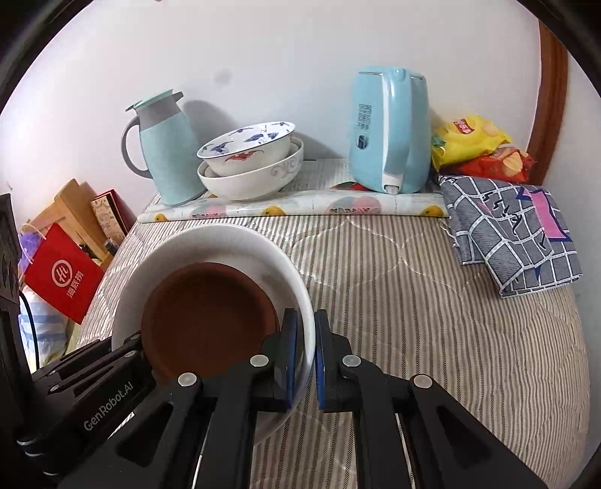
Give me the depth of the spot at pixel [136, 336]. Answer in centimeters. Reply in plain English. 10.0 centimetres or so.
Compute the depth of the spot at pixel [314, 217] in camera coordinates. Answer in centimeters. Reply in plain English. The depth is 34.8 centimetres.
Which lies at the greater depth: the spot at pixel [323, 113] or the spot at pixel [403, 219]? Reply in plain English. I think the spot at pixel [323, 113].
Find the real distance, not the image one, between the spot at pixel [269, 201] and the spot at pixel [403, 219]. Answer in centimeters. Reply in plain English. Around 20.8 centimetres.
